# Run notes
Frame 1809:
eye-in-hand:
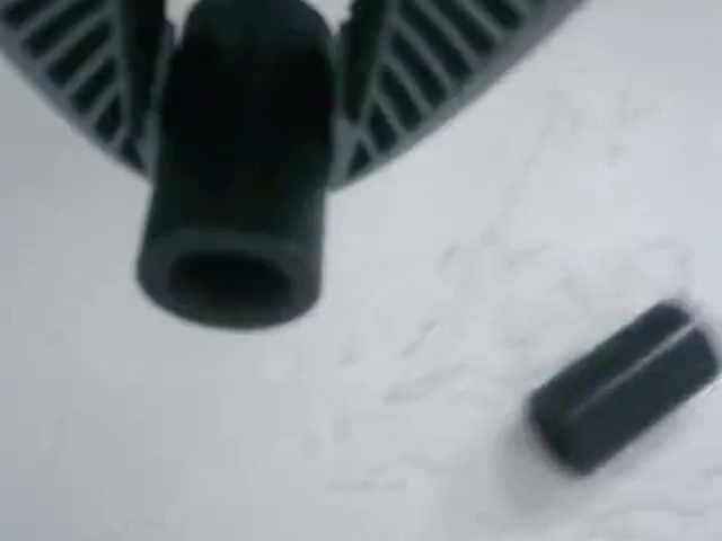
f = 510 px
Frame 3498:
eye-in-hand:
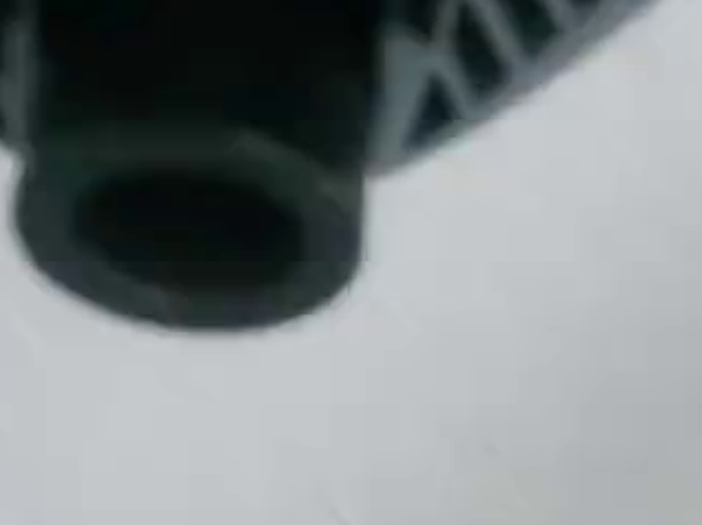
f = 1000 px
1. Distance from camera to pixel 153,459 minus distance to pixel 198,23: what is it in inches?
8.1
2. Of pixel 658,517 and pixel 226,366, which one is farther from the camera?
pixel 226,366
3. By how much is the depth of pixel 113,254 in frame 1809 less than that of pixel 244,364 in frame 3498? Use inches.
2.9
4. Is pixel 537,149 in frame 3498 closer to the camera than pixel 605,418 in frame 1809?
No.
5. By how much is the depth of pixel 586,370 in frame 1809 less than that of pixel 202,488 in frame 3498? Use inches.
2.6
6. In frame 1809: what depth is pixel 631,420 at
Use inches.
8.0
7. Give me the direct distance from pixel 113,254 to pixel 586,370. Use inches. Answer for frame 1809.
8.1
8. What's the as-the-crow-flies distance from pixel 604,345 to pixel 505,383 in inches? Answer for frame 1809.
1.7
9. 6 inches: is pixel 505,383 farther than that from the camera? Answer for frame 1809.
Yes.
